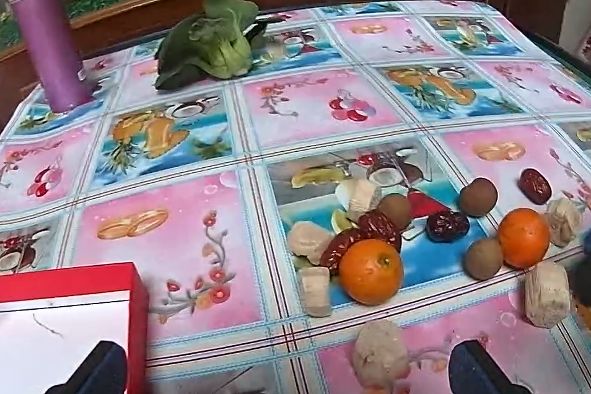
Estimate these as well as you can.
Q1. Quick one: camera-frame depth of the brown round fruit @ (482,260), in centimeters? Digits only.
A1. 18.4

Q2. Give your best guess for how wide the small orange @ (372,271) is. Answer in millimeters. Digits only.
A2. 31

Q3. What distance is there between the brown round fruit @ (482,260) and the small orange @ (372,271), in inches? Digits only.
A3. 2.6

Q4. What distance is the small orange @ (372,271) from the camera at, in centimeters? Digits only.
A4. 17.4

